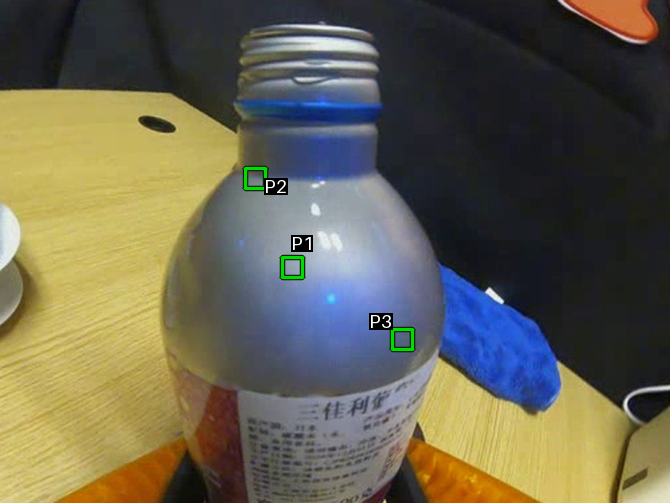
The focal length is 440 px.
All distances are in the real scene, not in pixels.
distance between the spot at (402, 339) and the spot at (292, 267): 26 millimeters
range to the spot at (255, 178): 80 millimeters
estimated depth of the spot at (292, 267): 72 millimeters
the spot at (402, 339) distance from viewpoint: 78 millimeters
